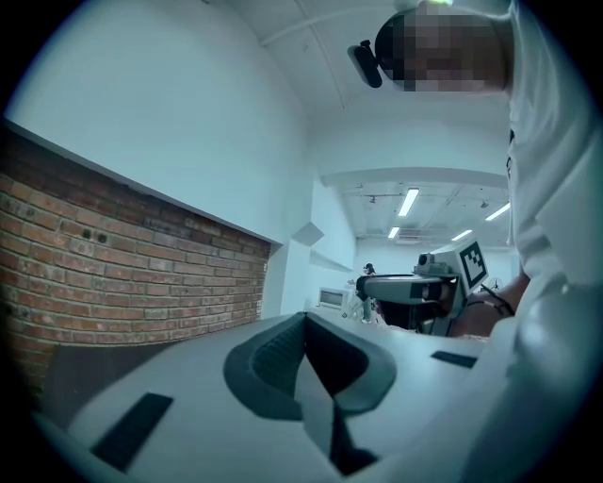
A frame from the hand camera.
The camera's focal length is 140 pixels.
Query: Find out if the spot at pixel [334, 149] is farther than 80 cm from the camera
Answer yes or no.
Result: Yes
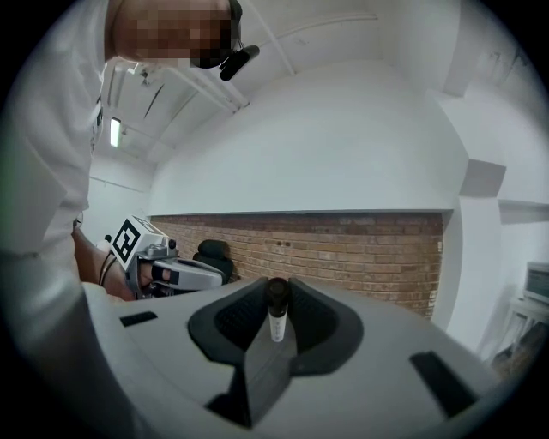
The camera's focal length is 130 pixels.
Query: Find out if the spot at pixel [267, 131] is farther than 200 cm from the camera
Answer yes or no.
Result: No
